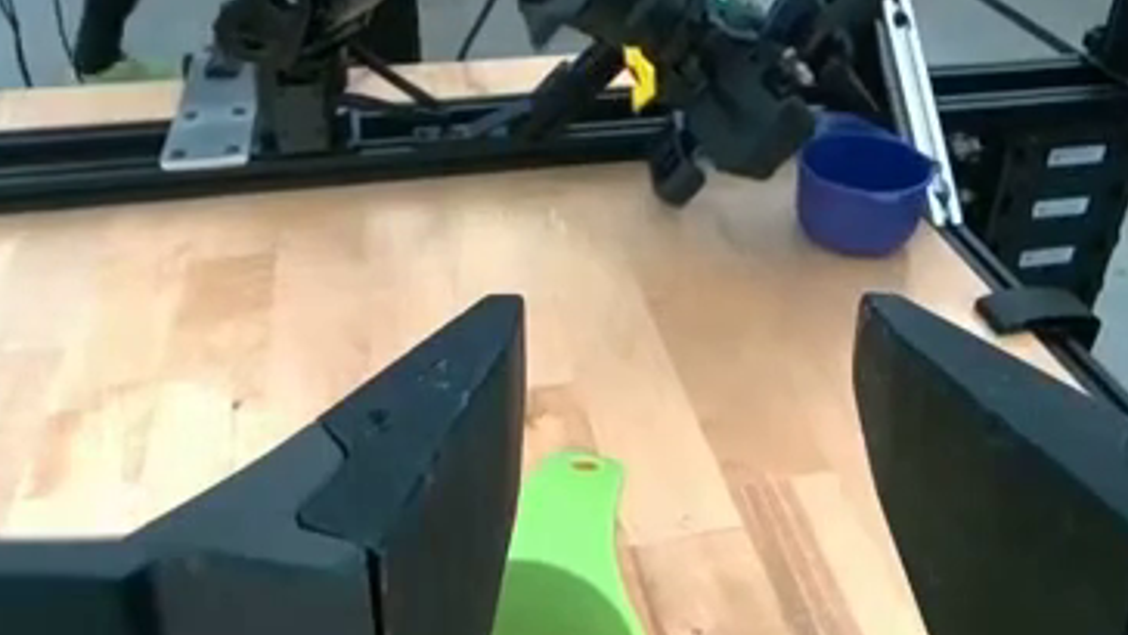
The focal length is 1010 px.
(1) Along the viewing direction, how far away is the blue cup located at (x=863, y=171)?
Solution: 59.8 centimetres
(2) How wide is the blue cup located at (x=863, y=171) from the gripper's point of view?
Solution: 6.9 centimetres
